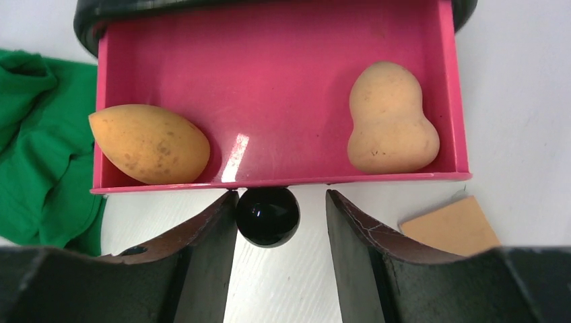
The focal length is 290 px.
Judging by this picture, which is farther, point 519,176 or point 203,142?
point 519,176

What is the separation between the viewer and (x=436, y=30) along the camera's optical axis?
0.125 m

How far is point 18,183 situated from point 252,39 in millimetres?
333

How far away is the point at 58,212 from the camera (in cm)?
30.1

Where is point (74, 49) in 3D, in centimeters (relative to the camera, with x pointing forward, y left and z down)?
(36.3, 26.4, -14.3)

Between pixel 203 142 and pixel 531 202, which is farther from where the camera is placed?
pixel 531 202

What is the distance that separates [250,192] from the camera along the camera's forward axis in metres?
0.129

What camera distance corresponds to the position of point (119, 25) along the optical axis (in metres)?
0.148

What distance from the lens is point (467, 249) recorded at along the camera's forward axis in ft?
0.776

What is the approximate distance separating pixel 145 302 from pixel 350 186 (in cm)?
23.5

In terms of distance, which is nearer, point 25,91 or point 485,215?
point 485,215

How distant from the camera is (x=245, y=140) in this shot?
16.0cm

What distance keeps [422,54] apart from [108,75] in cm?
15.7

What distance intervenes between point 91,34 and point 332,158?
137 mm

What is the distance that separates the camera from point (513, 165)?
0.830 ft

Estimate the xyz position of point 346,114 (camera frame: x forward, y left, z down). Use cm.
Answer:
(14.9, -3.2, -2.5)

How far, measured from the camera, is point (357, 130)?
13.3 centimetres
